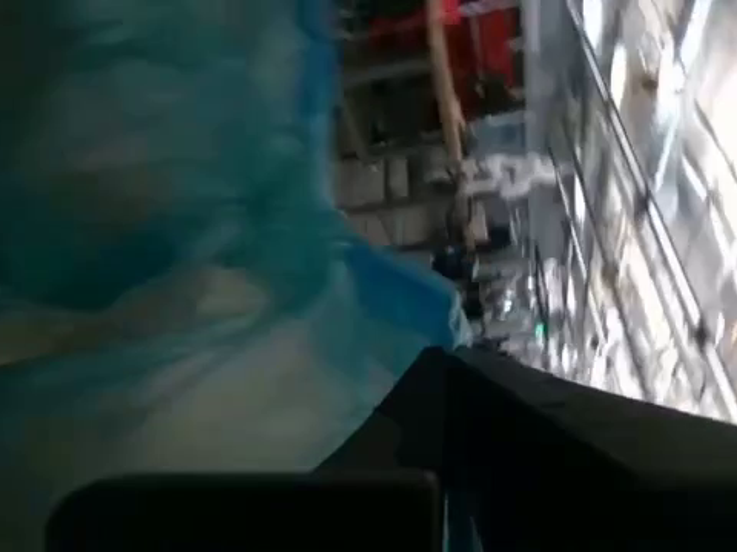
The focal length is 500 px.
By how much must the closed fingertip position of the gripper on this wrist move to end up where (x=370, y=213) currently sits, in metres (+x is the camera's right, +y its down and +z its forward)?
(0.007, -0.484, 3.631)

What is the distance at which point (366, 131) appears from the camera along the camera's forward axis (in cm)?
340.9

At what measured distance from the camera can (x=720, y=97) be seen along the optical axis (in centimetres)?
346.3

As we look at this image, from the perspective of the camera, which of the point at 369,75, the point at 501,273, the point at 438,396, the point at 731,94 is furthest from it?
the point at 501,273

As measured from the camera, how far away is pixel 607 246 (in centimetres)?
465.7

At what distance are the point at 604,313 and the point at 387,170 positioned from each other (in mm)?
2790

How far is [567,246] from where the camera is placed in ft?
15.584

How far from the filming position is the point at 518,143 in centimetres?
444.8

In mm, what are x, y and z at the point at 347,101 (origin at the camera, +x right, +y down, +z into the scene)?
(-124, -1078, 3089)

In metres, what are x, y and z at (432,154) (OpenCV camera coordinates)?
(0.453, -0.857, 3.479)

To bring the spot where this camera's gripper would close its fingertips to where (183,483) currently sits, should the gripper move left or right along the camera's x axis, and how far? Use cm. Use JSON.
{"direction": "left", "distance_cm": 3.0}

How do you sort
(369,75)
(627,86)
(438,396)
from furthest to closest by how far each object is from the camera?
(627,86) > (369,75) > (438,396)

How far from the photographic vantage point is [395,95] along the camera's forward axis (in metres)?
3.570

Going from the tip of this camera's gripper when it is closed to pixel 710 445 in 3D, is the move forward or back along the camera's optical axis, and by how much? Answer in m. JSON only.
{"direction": "back", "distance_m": 0.060}

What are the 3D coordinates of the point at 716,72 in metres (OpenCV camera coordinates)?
(2.544, -1.488, 3.475)

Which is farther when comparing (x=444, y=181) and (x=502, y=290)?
(x=502, y=290)

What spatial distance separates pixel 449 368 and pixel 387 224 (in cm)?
388.7

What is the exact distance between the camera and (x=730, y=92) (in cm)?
337.6

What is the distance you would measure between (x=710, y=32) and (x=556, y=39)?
1.150m

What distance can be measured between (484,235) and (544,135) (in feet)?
4.505

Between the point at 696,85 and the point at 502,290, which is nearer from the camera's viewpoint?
the point at 696,85

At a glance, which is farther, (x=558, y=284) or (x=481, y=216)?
(x=558, y=284)

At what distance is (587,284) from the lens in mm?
4831

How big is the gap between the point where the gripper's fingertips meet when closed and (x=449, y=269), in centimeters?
399.4

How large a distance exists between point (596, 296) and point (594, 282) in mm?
151

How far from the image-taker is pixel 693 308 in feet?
12.789

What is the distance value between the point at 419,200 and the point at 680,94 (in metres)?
2.213
